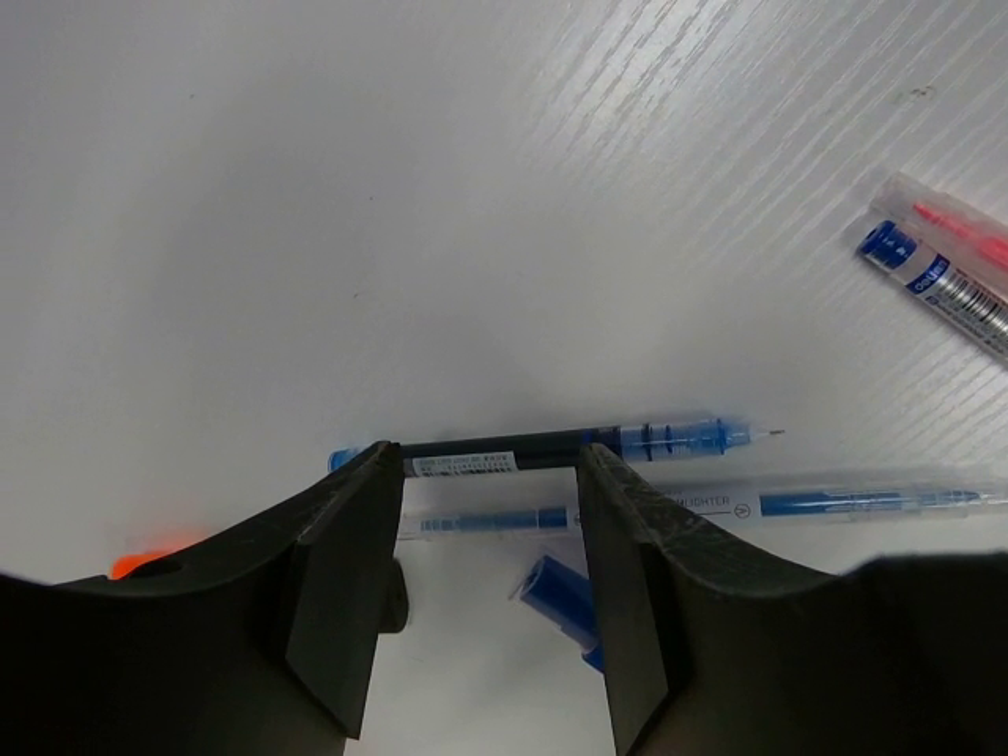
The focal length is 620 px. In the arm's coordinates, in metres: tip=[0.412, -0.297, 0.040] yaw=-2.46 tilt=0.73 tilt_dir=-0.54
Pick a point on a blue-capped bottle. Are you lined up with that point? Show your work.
Blue-capped bottle: at (939, 284)
Going straight down, the gripper lands at: (506, 433)
Offset right in the image ≈ 0.095 m
Offset up in the image ≈ 0.041 m
Image right, in the arm's axes = (cos(yaw), sin(yaw)) = (cos(-2.46), sin(-2.46)) = (-0.777, -0.630)
Image up, in the arm's axes = (-sin(yaw), cos(yaw)) = (0.630, -0.777)
Move = offset right · image right + offset up · image up = 0.095 · (-0.777, -0.630) + 0.041 · (0.630, -0.777) = (-0.048, -0.092) m
New position = tip + move = (0.412, -0.297) + (-0.048, -0.092) = (0.364, -0.389) m
Length of the move = √((-0.048)² + (-0.092)²) = 0.104 m
Lined up (within 0.02 m)? 0.104 ≥ 0.02, so no
